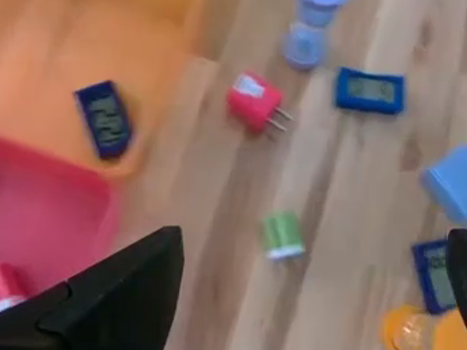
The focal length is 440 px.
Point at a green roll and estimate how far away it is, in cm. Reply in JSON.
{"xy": [281, 235], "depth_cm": 34.6}
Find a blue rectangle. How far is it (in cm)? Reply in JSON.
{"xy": [371, 91], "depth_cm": 40.4}
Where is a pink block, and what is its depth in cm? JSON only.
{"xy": [254, 103], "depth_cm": 36.5}
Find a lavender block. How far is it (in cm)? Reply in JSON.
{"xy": [462, 185], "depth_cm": 37.6}
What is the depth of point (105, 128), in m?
0.365
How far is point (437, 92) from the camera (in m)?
0.424
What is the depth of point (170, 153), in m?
0.381
